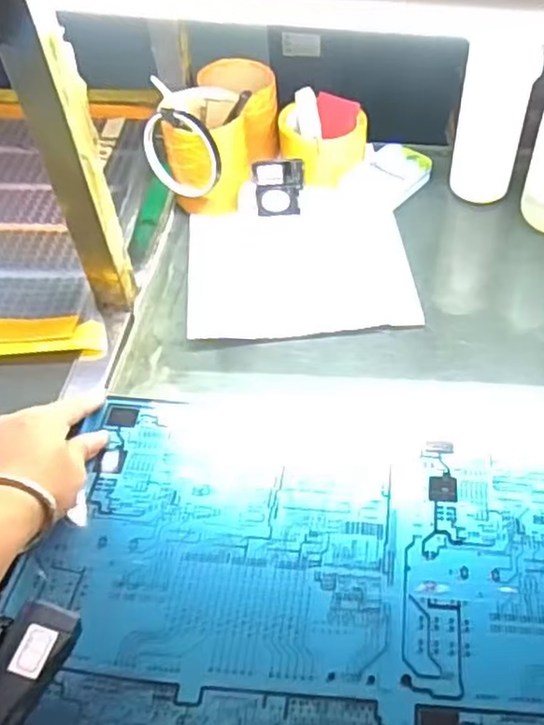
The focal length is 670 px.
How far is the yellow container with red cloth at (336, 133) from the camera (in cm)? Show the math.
Edge pixels: (322, 91), (322, 186)
Real size ≈ 10.5 cm
Apparent size = 186 - 91 = 95 px
Distance = focal length * real size / apparent size = 670 * 10.5 / 95 = 74.1 cm
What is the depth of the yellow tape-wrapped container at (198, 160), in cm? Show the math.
Edge pixels: (199, 80), (211, 215)
Real size ≈ 13.9 cm
Apparent size = sqrt((211 - 199)^2 + (215 - 80)^2) = 136 px
Distance = focal length * real size / apparent size = 670 * 13.9 / 136 = 68.5 cm
